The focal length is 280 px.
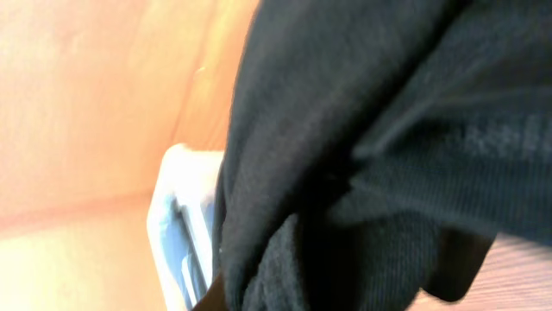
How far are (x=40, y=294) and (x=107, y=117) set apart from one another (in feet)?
2.301

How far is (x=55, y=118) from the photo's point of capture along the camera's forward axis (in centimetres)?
59.4

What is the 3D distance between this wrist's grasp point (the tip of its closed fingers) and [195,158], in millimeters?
278

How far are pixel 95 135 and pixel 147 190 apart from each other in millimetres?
447

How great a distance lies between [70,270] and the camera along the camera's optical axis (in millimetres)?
956

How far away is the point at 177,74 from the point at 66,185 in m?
0.551

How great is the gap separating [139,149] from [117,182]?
0.717ft

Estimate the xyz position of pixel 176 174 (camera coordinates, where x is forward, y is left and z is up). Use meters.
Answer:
(0.370, 0.129, -0.027)

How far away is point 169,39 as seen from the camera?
519 millimetres

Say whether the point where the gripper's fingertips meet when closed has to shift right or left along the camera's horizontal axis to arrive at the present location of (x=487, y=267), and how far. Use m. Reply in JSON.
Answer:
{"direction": "right", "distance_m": 0.148}

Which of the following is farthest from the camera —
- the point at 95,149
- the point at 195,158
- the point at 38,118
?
the point at 95,149

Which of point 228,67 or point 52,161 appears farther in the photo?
point 52,161

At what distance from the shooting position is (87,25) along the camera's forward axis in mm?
446

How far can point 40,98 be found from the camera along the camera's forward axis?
53.4cm

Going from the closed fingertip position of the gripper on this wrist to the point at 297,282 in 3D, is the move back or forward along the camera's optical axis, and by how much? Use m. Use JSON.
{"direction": "back", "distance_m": 0.032}

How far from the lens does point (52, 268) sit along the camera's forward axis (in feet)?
3.078

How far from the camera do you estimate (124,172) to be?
0.893 meters

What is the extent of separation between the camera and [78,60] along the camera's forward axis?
49.4 centimetres

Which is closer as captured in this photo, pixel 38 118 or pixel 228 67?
pixel 228 67

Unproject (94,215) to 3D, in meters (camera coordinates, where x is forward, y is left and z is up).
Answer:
(1.052, 0.679, -0.231)

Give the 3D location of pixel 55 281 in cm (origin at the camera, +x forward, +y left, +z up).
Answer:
(93.1, 73.2, -42.5)

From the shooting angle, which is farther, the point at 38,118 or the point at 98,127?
the point at 98,127

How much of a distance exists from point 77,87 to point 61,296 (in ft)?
2.565

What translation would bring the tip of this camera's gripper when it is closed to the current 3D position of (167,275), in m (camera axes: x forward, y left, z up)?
(0.396, 0.186, -0.178)

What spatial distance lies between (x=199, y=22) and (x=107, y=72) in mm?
207

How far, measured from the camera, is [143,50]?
52.1 centimetres

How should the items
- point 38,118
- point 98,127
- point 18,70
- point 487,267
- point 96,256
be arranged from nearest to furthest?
point 487,267, point 18,70, point 38,118, point 98,127, point 96,256
